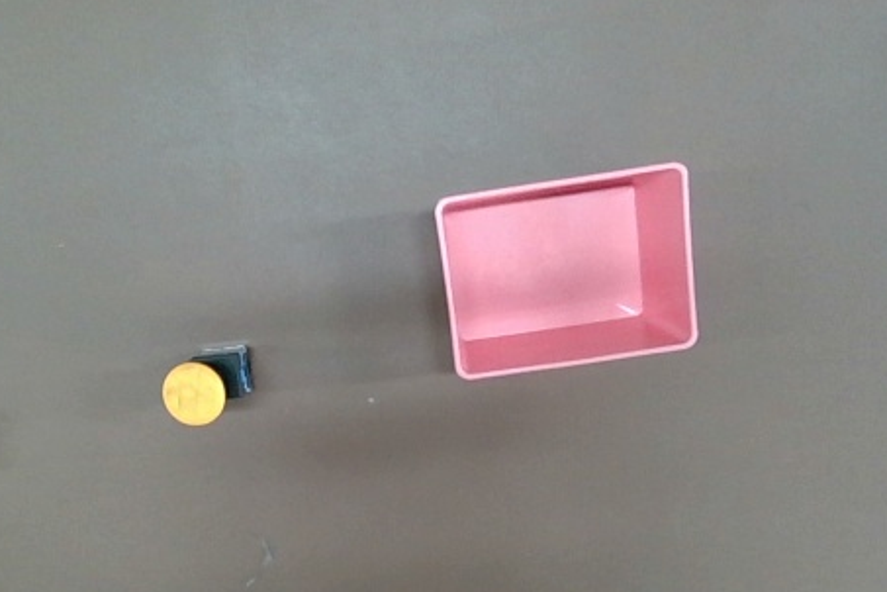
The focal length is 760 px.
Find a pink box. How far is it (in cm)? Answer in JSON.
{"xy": [568, 271], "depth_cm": 51.1}
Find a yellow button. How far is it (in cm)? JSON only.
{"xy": [194, 391], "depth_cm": 45.5}
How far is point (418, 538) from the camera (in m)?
0.558
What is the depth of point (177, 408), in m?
0.458
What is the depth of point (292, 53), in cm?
48.8
